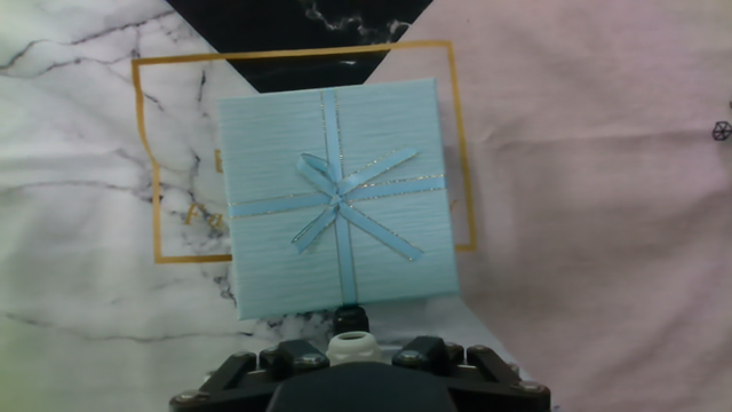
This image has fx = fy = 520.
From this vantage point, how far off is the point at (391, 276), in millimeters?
Estimated at 352 mm.
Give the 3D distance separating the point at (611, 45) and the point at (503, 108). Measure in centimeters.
Somewhere around 10.7 cm.
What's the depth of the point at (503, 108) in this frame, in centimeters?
Close to 43.1 cm.
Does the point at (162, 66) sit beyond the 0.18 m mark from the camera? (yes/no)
yes
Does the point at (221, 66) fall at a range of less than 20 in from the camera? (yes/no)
yes
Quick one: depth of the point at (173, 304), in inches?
Somewhere near 16.2 in.
